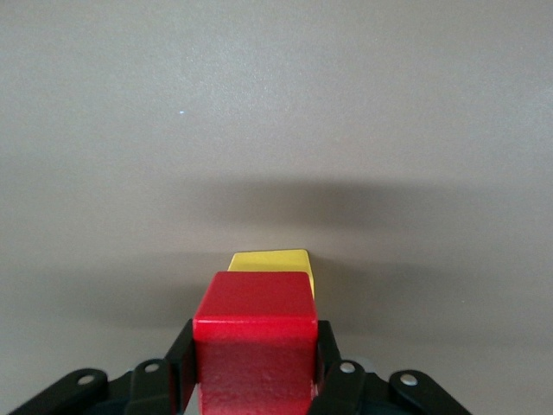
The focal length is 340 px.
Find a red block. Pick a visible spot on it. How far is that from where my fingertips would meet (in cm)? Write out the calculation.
Where the fingertips would meet: pixel (258, 337), depth ≈ 16.4 cm
Red block: pixel (256, 317), depth ≈ 12.9 cm
Forward = object depth − fingertip depth = 12.9 − 16.4 = -3.5 cm
Right of the fingertips ≈ 0.1 cm
Down from the fingertips ≈ -2.1 cm
Distance = √(forward² + right² + down²) = √((-3.5)² + 0.1² + (-2.1)²) = 4.1 cm
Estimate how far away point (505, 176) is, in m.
0.21
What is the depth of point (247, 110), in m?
0.20
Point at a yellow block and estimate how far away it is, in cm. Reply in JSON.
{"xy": [287, 259], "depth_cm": 20.9}
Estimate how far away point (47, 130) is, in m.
0.20
